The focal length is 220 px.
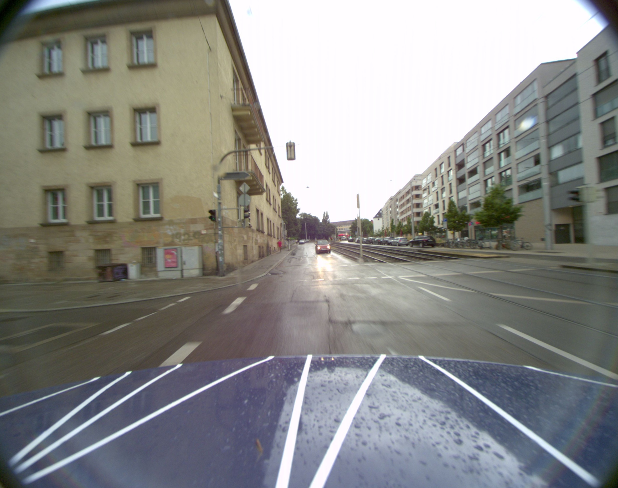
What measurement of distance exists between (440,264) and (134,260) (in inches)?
711

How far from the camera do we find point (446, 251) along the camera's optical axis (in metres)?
25.7

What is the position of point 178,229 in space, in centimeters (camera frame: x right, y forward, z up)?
(-636, 1049, 80)

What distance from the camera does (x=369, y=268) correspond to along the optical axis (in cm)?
1290

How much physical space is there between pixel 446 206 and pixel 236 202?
5176 cm

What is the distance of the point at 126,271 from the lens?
34.4 ft

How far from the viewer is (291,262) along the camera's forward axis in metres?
17.3

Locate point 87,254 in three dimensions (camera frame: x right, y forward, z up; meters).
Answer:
(-11.06, 10.78, -0.40)

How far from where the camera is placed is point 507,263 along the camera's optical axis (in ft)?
41.3

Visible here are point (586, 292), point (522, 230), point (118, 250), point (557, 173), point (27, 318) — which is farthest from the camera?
point (522, 230)

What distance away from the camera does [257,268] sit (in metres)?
13.0

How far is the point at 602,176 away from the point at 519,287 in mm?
23635

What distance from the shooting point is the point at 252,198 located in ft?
54.5

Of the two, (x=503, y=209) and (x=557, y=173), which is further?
(x=557, y=173)

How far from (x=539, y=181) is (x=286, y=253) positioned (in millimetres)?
31019

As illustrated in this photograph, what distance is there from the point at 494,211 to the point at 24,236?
3470 centimetres

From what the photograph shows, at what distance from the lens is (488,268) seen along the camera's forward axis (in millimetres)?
11191

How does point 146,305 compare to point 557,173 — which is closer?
point 146,305

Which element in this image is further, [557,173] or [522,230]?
[522,230]

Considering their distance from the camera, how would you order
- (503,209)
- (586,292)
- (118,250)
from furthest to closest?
(503,209), (118,250), (586,292)

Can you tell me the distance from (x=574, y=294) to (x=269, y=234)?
21.8 metres

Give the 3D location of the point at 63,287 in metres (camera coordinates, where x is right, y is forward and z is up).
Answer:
(-10.83, 9.53, -1.82)

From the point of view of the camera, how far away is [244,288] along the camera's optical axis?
8.13 metres
